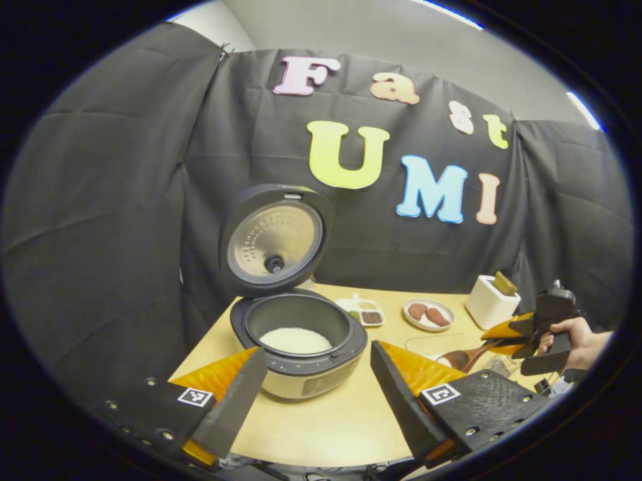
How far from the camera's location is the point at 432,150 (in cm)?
80.4

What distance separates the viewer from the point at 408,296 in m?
0.86

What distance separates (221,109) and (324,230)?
80.8 cm

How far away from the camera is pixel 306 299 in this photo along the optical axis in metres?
0.49

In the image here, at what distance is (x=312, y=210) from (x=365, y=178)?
52.4cm

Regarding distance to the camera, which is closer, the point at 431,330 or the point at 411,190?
the point at 431,330

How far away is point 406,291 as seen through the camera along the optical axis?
997 mm

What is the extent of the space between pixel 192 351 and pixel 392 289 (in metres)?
0.90

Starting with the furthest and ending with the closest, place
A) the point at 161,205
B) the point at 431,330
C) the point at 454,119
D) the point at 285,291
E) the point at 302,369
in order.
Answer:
the point at 454,119, the point at 161,205, the point at 431,330, the point at 285,291, the point at 302,369

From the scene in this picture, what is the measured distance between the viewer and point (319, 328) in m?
0.48

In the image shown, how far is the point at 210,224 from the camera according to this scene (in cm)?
82.6

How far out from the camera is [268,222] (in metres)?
0.39

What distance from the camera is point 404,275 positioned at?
0.97 metres

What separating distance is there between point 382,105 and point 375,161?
33.4 centimetres

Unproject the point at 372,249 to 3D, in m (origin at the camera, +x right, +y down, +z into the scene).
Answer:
(0.230, 0.045, 0.927)

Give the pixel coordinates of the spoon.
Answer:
[469,356]

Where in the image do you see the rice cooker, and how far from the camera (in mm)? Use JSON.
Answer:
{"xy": [298, 347], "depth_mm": 420}

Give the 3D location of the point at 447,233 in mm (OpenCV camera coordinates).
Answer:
(624, -43, 920)

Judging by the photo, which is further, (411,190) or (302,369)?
(411,190)
